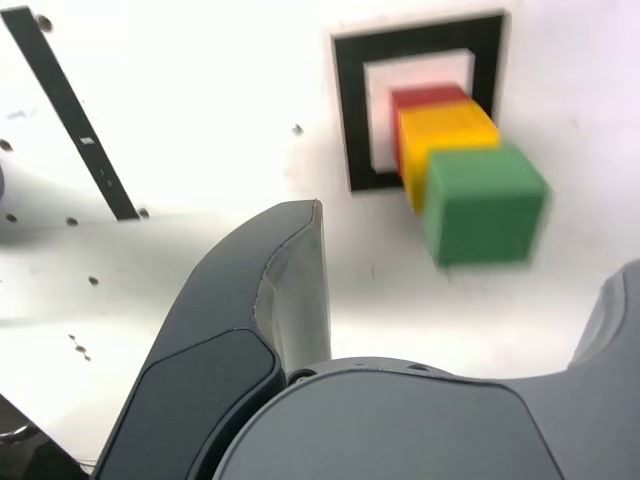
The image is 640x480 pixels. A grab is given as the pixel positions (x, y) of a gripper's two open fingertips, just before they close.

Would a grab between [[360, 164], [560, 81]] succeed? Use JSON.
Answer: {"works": false, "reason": "slips"}

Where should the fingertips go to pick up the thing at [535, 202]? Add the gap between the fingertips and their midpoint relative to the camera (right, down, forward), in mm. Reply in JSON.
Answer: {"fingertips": [[381, 209], [567, 141]], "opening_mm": 84, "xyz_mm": [69, -29, 177]}

